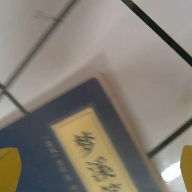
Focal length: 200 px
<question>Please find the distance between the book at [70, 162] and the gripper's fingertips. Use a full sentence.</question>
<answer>The book at [70, 162] lies roughly 4.3 cm from the fingertips.</answer>
